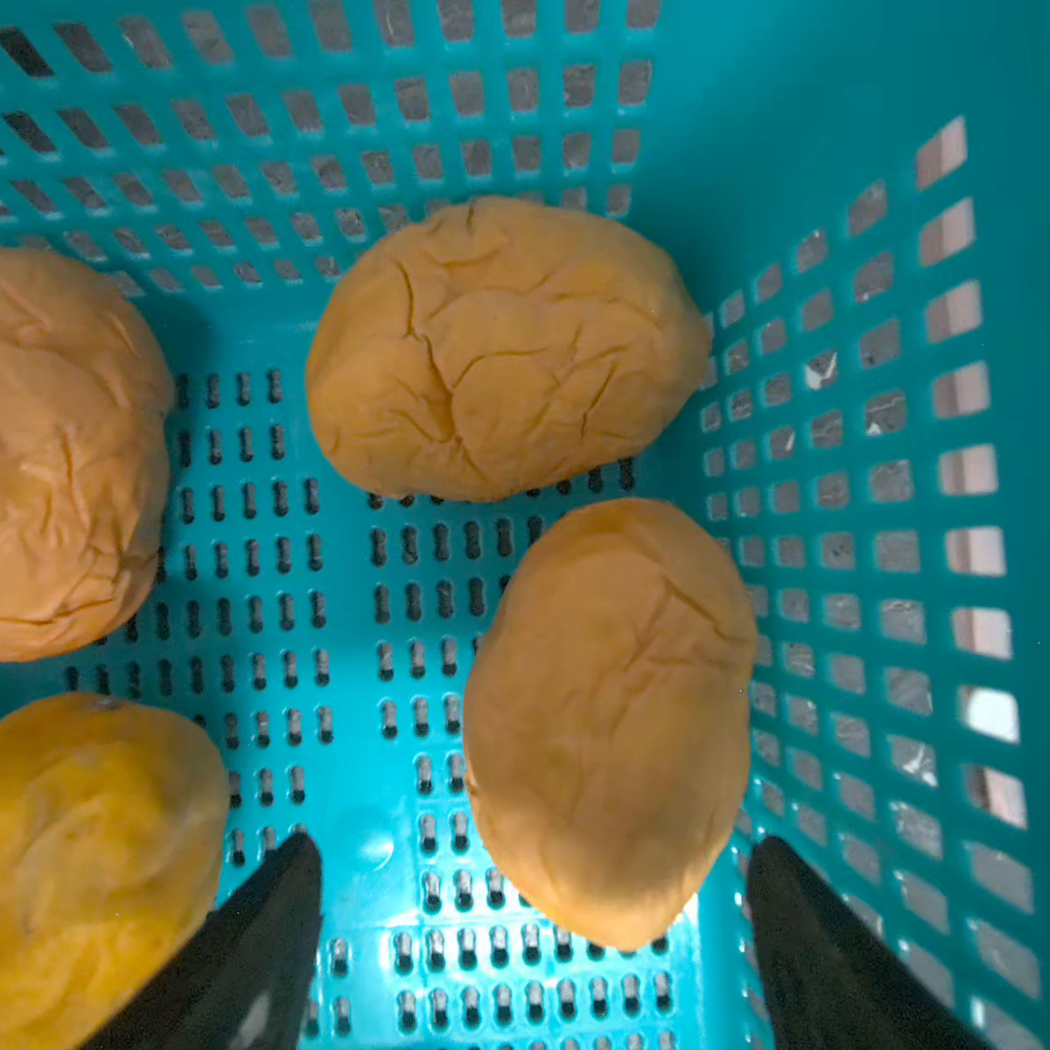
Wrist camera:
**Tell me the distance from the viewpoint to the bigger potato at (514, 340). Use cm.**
11.5 centimeters from the camera.

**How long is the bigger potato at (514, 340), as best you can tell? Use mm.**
Around 83 millimeters long.

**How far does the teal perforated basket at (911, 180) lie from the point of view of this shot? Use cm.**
The teal perforated basket at (911, 180) sits about 8.8 centimeters away.

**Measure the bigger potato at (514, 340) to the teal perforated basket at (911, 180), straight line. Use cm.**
Roughly 6.8 centimeters in a straight line.

